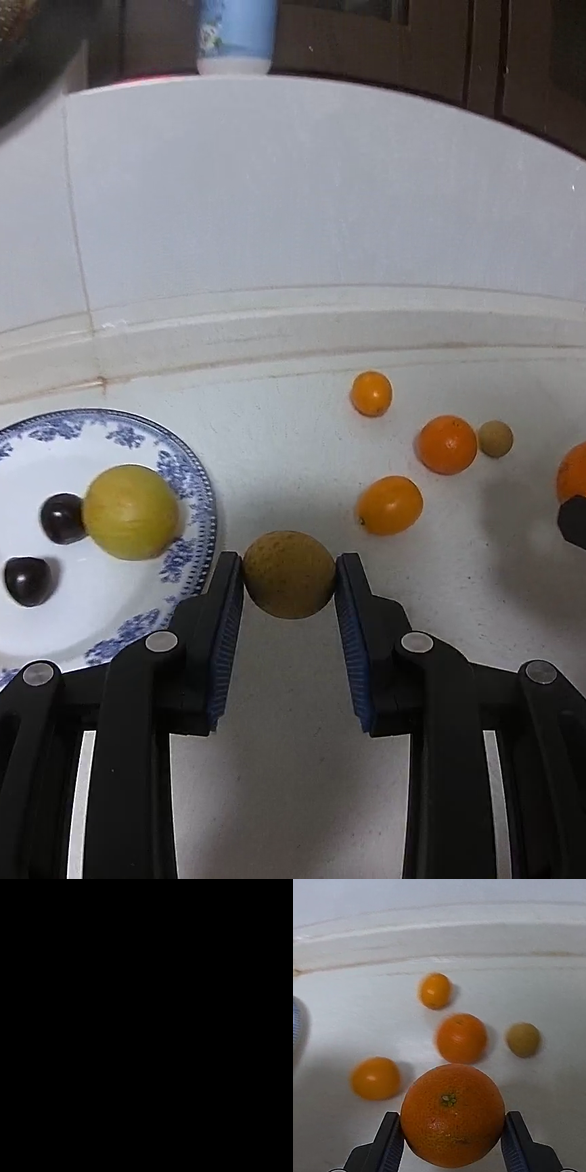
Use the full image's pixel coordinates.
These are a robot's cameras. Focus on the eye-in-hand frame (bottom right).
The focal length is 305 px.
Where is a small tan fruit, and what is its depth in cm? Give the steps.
Pixel: (523, 1039)
Edge pixels: (510, 1026), (537, 1052)
Apparent span = sqrt((537 - 510)^2 + (1052 - 1026)^2) = 37 px
Actual span ≈ 2.9 cm
Distance from the camera = focal length * actual span / apparent span = 305 * 2.9 / 37 = 23.9 cm
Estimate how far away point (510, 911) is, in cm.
32.3
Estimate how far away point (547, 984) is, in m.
0.306
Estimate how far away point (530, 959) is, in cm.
34.0
